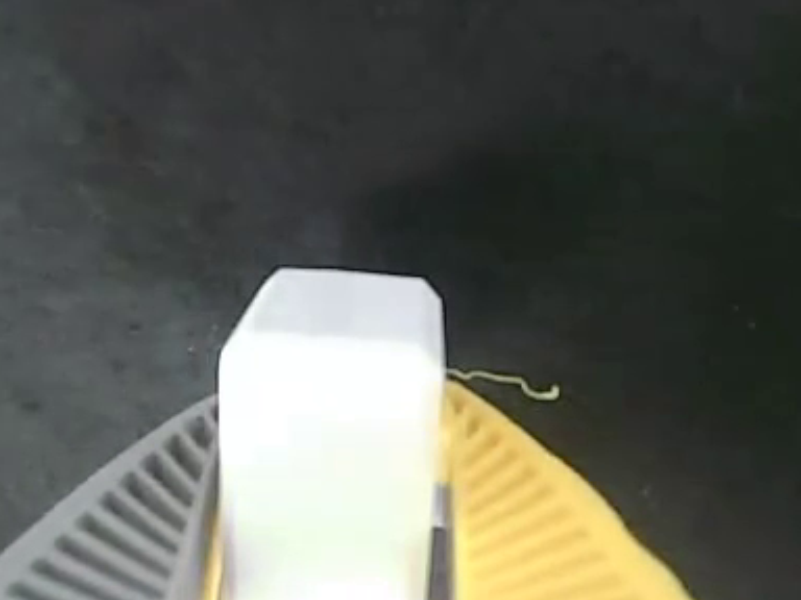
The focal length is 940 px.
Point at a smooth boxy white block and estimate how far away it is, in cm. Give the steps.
Position in the image: (334, 355)
Edges: (222, 523), (430, 523)
Size in pixels = 430 - 222 = 208 px
Real size: about 2.4 cm
Depth = focal length * real size / size in pixels = 940 * 2.4 / 208 = 10.8 cm
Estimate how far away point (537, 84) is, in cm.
13.7
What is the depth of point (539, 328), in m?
0.147
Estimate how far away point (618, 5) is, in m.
0.132
